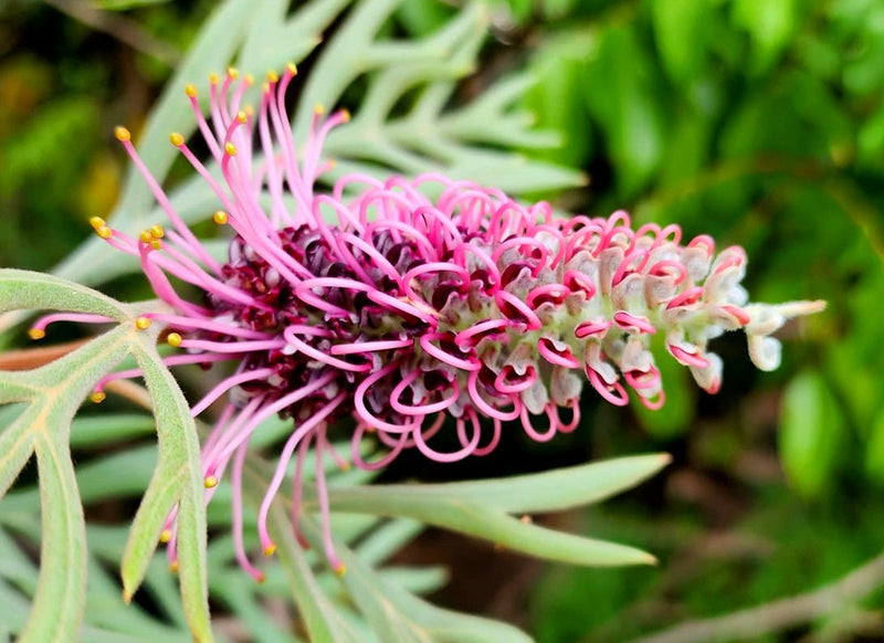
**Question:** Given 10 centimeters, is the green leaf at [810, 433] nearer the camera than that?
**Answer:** No

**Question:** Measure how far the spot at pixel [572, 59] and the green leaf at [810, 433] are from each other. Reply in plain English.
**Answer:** A straight line from the spot at pixel [572, 59] to the green leaf at [810, 433] would be 8.8 centimeters long.

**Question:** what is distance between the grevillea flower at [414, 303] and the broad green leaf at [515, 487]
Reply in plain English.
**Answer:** The actual distance between the grevillea flower at [414, 303] and the broad green leaf at [515, 487] is close to 3.2 centimeters.

